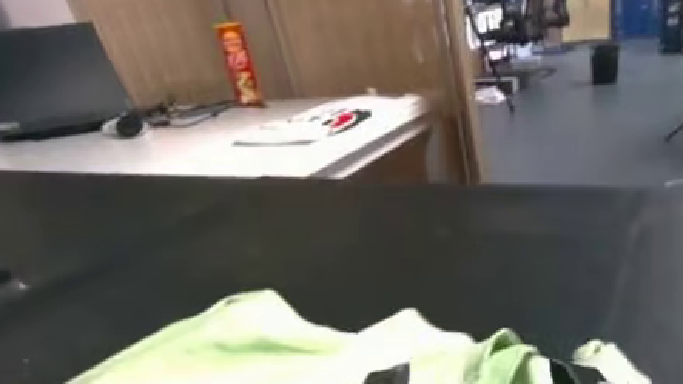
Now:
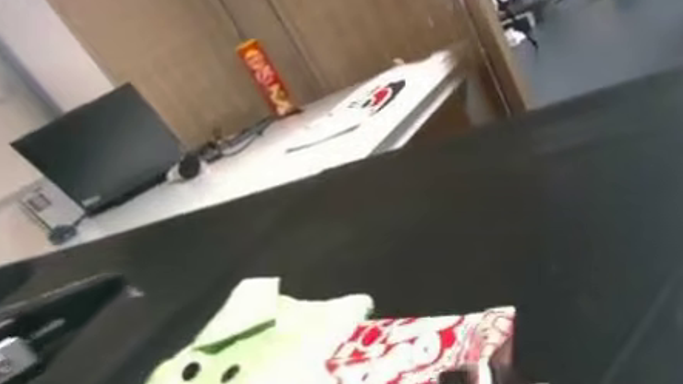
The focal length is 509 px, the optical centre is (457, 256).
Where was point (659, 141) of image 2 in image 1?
[572, 252]
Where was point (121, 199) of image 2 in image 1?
[42, 135]
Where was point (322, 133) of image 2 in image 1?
[276, 137]
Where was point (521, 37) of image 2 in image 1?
[502, 98]
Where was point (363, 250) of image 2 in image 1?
[271, 273]
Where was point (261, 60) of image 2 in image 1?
[238, 45]
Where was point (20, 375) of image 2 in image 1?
out of view
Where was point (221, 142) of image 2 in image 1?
[172, 110]
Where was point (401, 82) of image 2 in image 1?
[367, 112]
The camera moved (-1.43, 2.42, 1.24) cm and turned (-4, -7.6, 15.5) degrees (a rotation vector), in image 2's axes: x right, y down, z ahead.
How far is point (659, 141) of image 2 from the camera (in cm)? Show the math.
Match in image 1: (572, 252)
Lens distortion: small
Corrected for the turn = (572, 252) rotated by (4, 7.6, -15.5) degrees = (635, 175)
Shift in y = 175 - 141 = 34 px
Pixels from centre = 175 - 256 = -81 px
Depth = (focal length * move down - pixels from centre * move ahead) / shift = (509 * 2.42 - (-81) * 1.24) / 34 = (1231.78 - (-100.44)) / 34 = 1332.22 / 34 = 39.2 cm
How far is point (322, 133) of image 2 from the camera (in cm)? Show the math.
Match in image 1: (276, 137)
Lens distortion: small
Corrected for the turn = (276, 137) rotated by (4, 7.6, -15.5) degrees = (317, 148)
Shift in y = 148 - 133 = 15 px
Pixels from centre = 148 - 256 = -108 px
Depth = (focal length * move down - pixels from centre * move ahead) / shift = (509 * 2.42 - (-108) * 1.24) / 15 = (1231.78 - (-133.92)) / 15 = 1365.7 / 15 = 91.0 cm
